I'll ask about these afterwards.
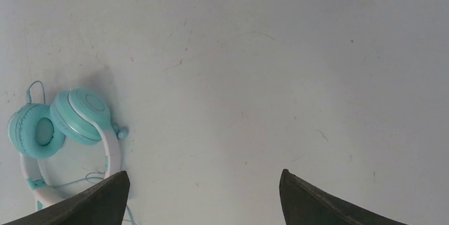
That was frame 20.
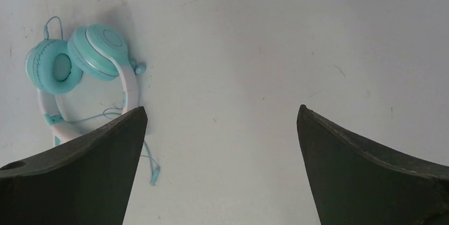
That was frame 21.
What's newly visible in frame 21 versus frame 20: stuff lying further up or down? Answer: down
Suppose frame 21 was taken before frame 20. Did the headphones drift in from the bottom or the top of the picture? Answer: the top
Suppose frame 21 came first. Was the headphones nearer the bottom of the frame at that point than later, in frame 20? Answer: no
